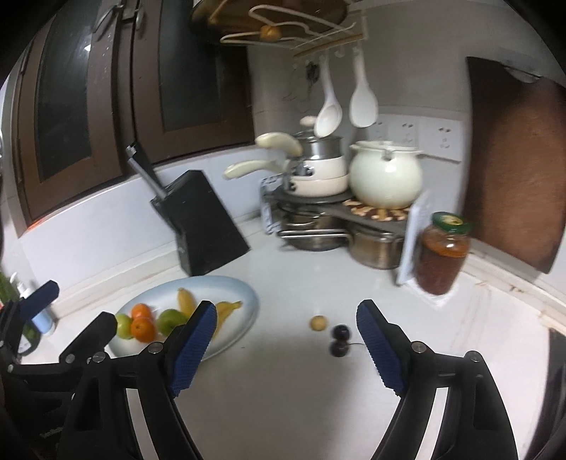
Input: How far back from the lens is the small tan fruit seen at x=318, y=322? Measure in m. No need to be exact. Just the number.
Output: 0.32
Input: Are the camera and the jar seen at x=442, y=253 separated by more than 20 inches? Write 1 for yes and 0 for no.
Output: 0
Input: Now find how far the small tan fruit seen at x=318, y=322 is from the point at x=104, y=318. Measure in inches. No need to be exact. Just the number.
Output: 11
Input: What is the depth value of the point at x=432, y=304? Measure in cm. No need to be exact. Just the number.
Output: 33
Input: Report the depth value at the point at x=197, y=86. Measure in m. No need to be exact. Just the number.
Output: 0.46
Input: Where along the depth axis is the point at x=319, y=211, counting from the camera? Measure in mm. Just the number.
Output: 467
